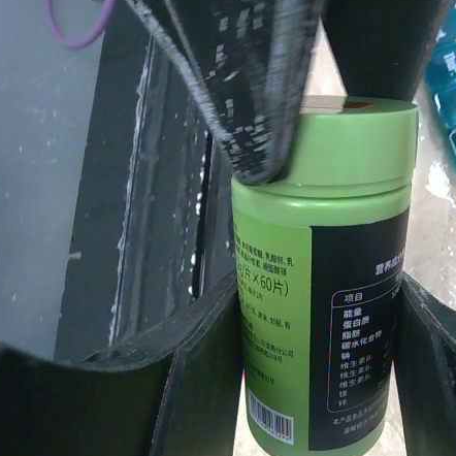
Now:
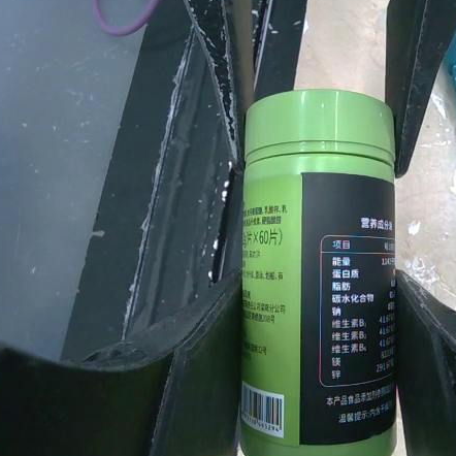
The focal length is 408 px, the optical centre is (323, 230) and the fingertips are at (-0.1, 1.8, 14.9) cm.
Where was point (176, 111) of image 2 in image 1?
[143, 124]
